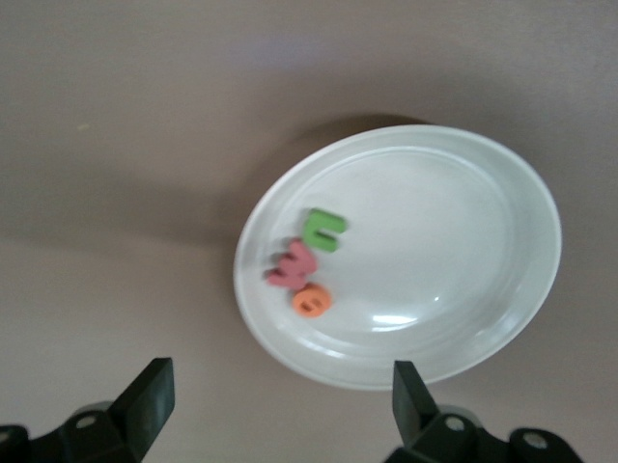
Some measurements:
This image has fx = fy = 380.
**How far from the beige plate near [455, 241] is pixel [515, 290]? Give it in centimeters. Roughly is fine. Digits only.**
5

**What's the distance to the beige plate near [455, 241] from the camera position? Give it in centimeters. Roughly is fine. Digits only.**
24

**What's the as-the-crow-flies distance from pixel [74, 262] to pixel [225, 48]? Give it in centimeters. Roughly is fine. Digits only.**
17

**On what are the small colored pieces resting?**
On a white plate.

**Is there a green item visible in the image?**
Yes, there is.

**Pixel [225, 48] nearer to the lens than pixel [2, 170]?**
Yes.

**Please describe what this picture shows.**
The picture shows a white oval plate holding small green, pink and orange pieces on a plain light surface, with two black gripper fingers at the bottom edge.

